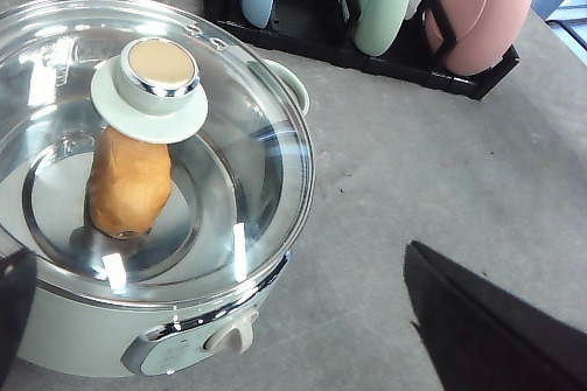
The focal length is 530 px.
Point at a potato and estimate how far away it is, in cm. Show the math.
Pixel: (128, 184)
Edges: (90, 177), (168, 198)
Size in the image = √((168 − 90)² + (198 − 177)²) = 81 px
Physical size ≈ 5.7 cm
Distance from the camera = focal length × physical size / size in the image = 530 × 5.7 / 81 = 37.3 cm
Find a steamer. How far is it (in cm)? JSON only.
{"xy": [75, 320], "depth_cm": 27.6}
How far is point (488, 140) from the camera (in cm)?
69.4
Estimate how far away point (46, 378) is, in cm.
36.0
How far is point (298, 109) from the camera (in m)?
0.406
